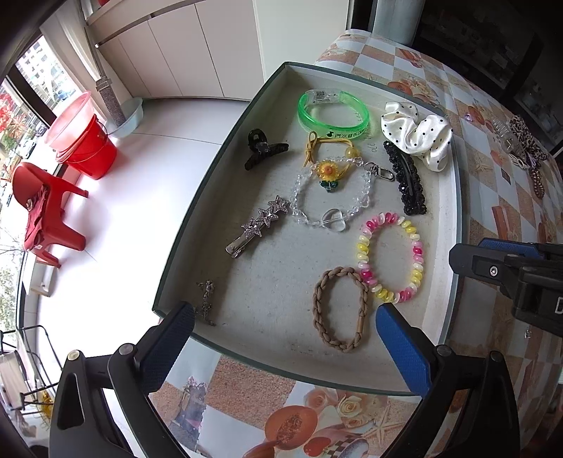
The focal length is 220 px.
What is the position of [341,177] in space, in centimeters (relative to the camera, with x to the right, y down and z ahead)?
(5.0, -5.5, 18.0)

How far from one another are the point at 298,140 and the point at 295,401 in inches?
9.20

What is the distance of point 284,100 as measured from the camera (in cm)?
21.3

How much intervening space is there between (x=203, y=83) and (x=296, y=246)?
109.6 cm

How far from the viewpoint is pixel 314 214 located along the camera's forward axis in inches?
6.85

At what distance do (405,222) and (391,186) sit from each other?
3.9 cm

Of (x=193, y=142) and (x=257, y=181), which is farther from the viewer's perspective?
(x=193, y=142)

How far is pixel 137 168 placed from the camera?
0.903m

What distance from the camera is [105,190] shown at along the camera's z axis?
34.89 inches

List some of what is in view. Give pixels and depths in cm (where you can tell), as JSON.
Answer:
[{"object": "pink-yellow spiral bracelet", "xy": [391, 257]}, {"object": "shallow grey tray", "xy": [442, 218], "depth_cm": 16.9}, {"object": "red stool", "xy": [42, 211]}, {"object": "green bangle", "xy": [333, 115]}, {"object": "white dotted scrunchie", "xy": [419, 134], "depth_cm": 15.3}, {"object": "star clip", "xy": [259, 224], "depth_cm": 16.6}]

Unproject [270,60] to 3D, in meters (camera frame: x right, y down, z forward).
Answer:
(-0.042, -0.570, 0.514)

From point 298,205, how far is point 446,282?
14.0 cm

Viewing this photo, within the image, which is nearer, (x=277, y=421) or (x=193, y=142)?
(x=277, y=421)

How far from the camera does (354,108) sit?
0.677 ft

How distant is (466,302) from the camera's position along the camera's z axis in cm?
15.1

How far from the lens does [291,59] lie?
0.489 m

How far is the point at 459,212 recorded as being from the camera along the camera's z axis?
142 mm

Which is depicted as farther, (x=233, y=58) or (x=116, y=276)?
(x=116, y=276)
